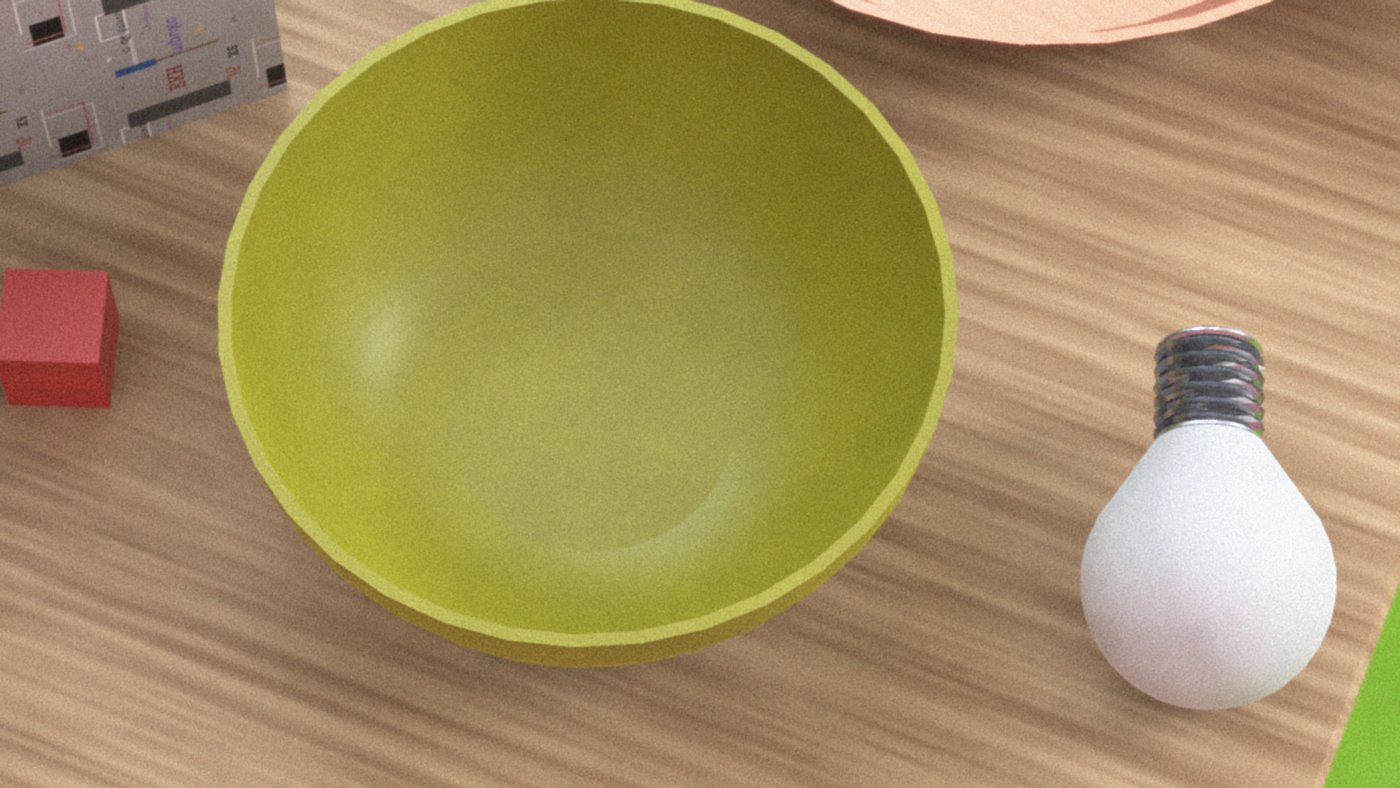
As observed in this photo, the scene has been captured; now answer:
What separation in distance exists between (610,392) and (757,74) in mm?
84

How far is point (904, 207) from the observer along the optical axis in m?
1.020

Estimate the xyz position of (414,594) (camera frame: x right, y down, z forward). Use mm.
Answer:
(-65, 46, 1007)

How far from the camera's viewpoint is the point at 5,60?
103.5 cm

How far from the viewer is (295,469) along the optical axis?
3.315 ft

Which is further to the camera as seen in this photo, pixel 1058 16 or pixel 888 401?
pixel 1058 16

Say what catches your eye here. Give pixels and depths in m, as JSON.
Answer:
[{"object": "bowl", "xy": [588, 326], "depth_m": 1.063}, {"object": "bulb", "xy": [1208, 541], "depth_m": 0.980}]

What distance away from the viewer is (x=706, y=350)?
1060 millimetres

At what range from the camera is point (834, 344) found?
1046mm

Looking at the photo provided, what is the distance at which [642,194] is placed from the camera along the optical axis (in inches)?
41.96

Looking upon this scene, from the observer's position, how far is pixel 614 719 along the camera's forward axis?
3.355ft

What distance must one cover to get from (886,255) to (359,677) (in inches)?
6.18

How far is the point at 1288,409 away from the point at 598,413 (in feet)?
0.541

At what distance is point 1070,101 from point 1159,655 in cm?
17.0

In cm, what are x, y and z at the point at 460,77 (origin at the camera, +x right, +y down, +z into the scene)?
(-5.6, -7.5, 104.4)

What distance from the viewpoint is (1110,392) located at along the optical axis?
3.478 feet

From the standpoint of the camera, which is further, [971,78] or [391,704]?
[971,78]

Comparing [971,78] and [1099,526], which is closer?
[1099,526]
